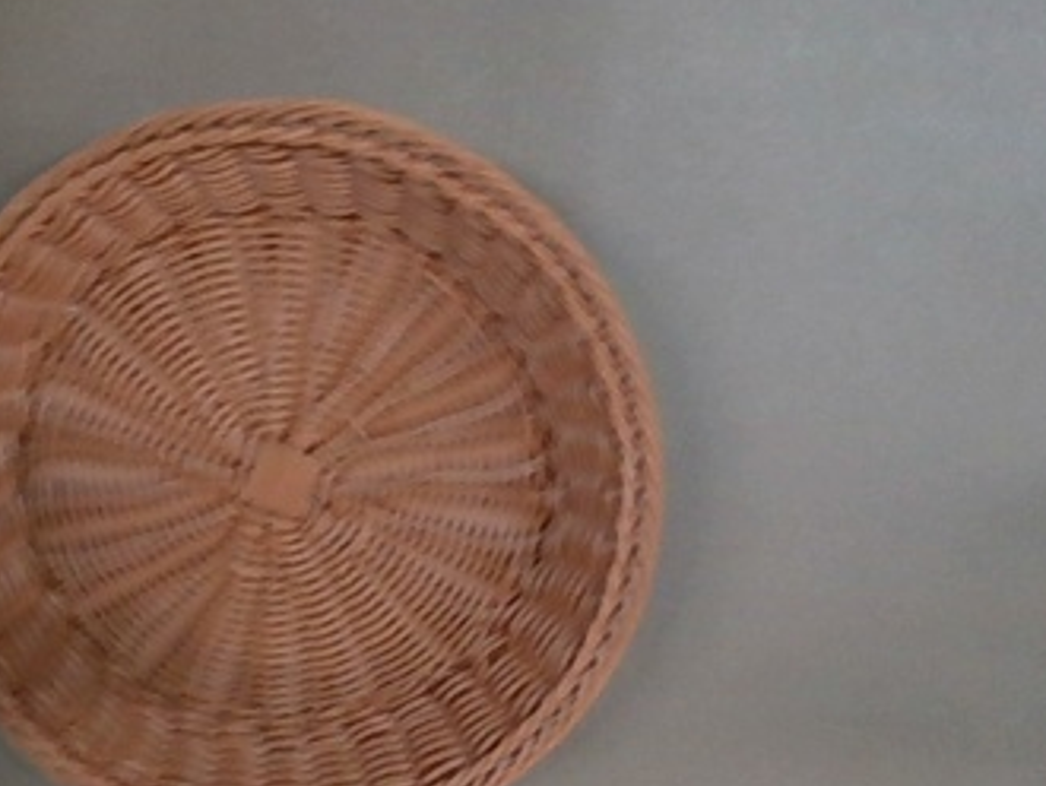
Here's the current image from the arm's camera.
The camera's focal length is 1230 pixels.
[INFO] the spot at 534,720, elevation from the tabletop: 5.5 centimetres.
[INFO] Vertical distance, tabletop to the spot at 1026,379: 0.0 centimetres.
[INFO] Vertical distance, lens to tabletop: 51.1 centimetres.
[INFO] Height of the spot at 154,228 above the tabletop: 2.1 centimetres.
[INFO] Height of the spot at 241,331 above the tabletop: 1.7 centimetres.
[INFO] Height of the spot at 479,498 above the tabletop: 1.5 centimetres.
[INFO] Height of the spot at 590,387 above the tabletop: 4.8 centimetres.
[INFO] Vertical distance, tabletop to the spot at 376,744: 2.7 centimetres.
